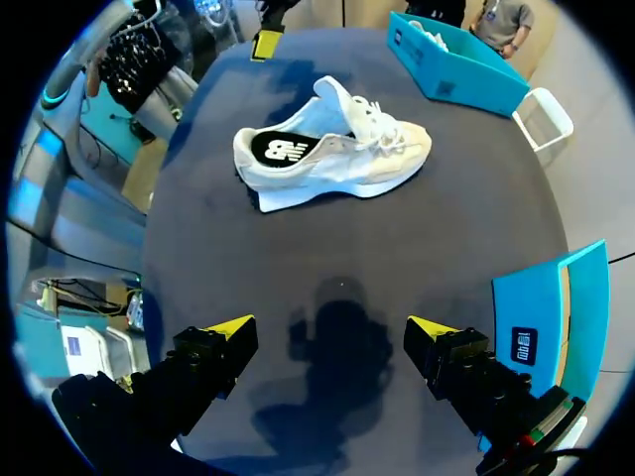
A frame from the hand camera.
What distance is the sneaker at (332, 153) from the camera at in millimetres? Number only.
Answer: 212
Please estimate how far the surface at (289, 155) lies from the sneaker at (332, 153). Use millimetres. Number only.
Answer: 68
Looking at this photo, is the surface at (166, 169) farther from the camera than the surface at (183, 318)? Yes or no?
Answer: yes
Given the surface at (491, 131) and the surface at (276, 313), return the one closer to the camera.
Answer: surface at (276, 313)
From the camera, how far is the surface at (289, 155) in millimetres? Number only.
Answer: 247
